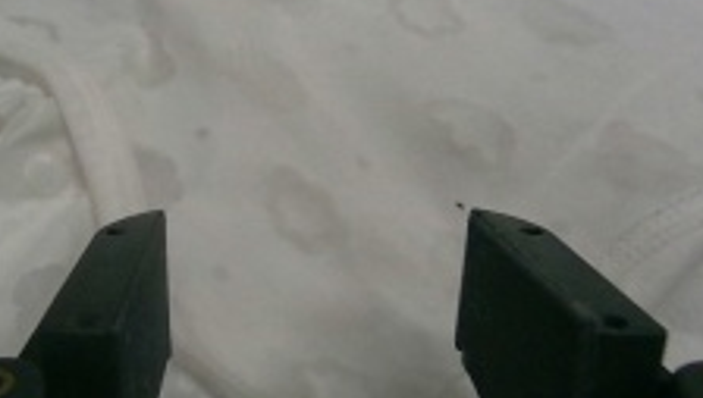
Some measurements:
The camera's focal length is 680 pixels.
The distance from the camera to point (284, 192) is 15.5 cm.
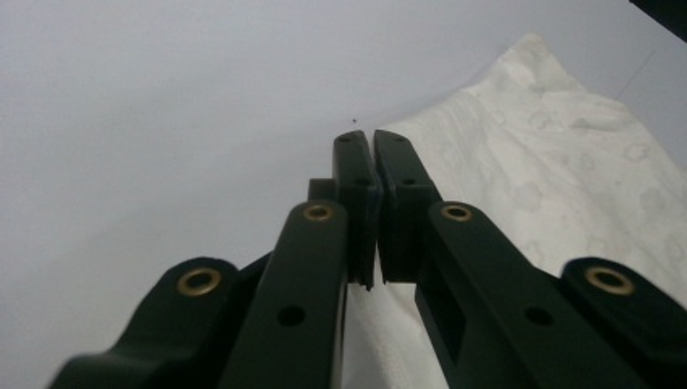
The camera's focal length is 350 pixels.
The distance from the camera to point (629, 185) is 24.9 cm.
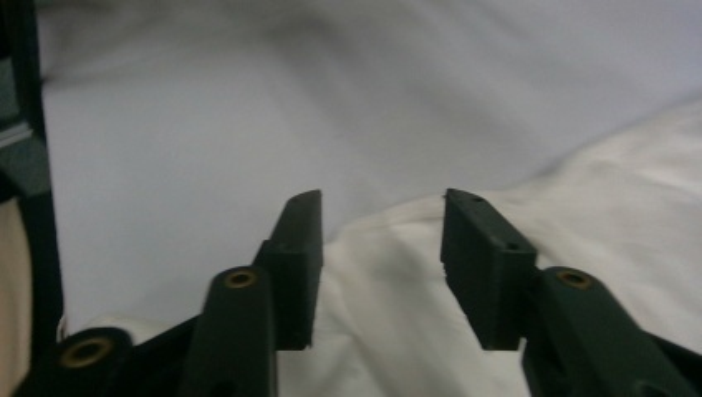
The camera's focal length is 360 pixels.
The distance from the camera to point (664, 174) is 14.8 cm.
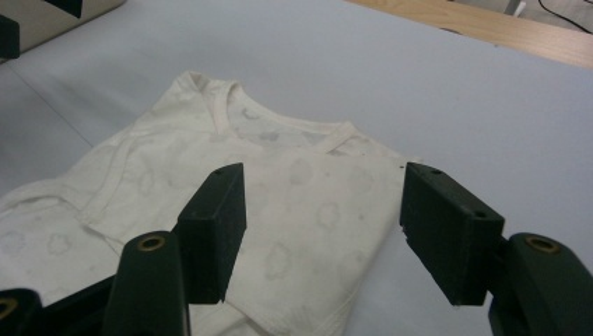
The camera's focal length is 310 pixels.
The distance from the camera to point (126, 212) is 20.4 cm.
